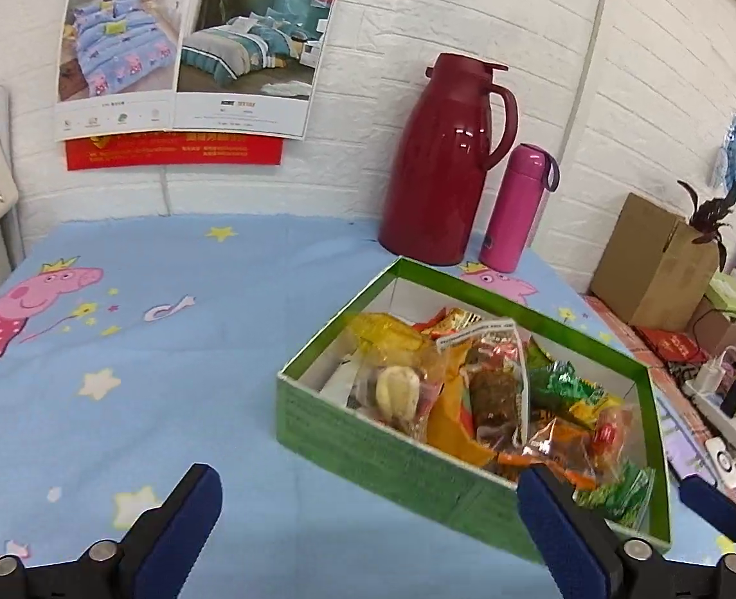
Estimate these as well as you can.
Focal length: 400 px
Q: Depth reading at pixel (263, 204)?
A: about 610 mm
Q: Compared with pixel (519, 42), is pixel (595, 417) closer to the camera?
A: yes
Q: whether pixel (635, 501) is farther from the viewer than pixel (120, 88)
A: no
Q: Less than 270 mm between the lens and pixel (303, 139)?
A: no
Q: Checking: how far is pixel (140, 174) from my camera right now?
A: about 531 mm
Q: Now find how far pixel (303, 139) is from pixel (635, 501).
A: about 572 mm
